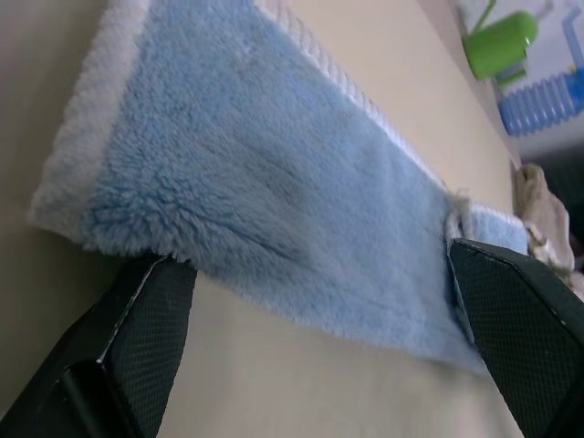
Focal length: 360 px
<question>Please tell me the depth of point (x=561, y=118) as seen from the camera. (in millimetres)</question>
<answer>638 mm</answer>
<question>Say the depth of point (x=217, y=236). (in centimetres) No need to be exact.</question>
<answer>9 cm</answer>
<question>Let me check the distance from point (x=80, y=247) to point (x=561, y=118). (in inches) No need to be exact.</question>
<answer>31 in</answer>
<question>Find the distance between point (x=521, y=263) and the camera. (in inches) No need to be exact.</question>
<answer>3 in</answer>
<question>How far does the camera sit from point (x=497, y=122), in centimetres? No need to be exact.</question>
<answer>60 cm</answer>
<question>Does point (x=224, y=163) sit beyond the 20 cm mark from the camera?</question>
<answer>no</answer>
